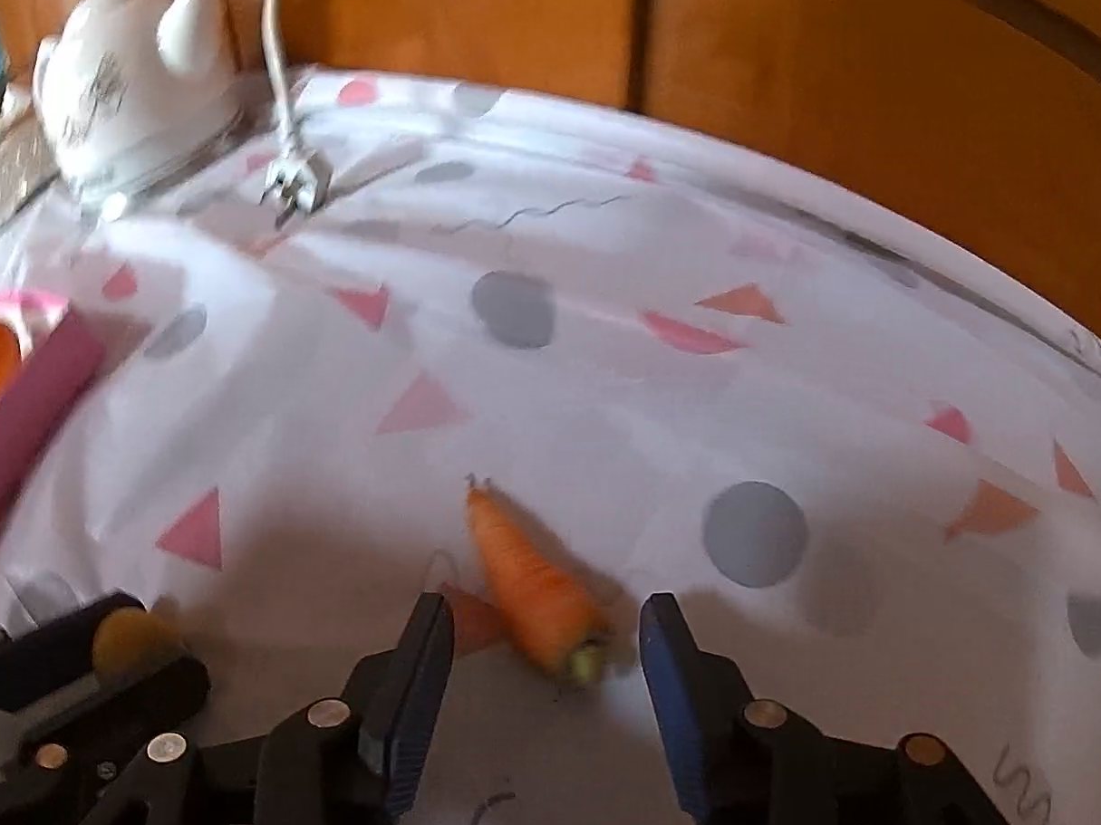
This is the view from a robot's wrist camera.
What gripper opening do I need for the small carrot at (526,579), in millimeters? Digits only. 18
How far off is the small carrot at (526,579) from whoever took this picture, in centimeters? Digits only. 12.7
